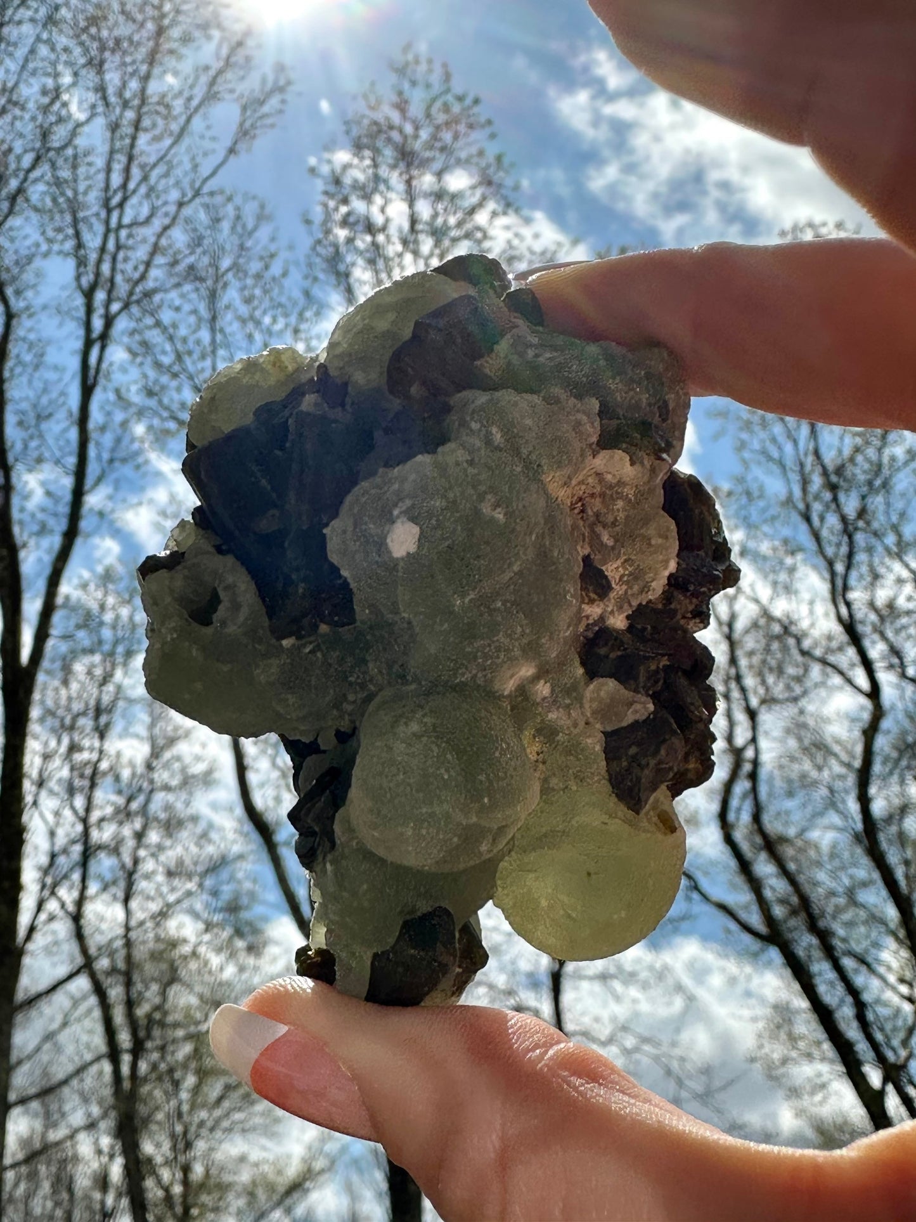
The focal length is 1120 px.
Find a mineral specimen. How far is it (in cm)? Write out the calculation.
Location: (451, 621)
Edges: (402, 285), (482, 963)
Apparent size = √((482 − 402)² + (963 − 285)²) = 683 px
Physical size ≈ 6.5 cm
Distance from the camera = focal length × physical size / apparent size = 1120 × 6.5 / 683 = 10.7 cm
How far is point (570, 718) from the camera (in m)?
0.11
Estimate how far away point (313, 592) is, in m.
0.10
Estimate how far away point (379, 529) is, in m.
0.10
